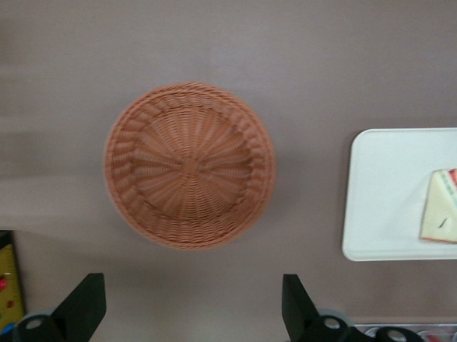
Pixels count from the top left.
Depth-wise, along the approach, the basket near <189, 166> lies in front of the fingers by 0.40 meters.
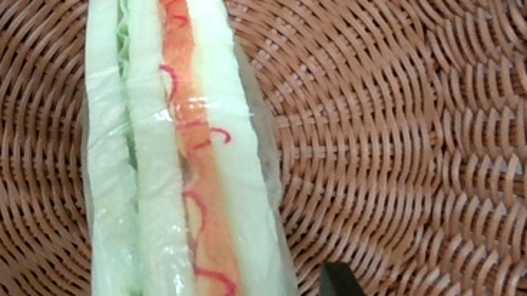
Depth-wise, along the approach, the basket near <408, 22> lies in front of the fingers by 0.08 meters.
